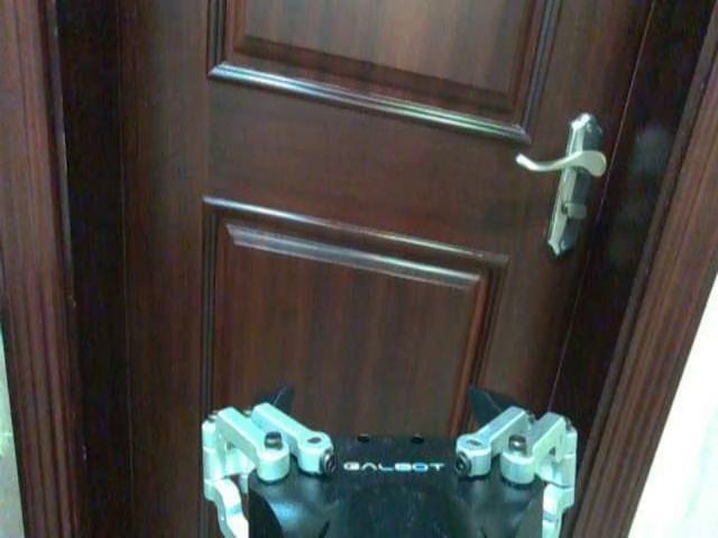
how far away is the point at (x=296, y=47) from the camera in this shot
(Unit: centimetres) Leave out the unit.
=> 48.0
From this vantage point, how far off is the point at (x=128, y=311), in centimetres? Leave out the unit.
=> 55.6
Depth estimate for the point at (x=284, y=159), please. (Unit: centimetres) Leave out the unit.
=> 51.5
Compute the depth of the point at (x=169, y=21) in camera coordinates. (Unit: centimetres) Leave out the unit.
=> 47.1
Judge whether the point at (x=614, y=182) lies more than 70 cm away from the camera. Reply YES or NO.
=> NO
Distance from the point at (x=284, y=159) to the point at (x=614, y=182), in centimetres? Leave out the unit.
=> 45.8
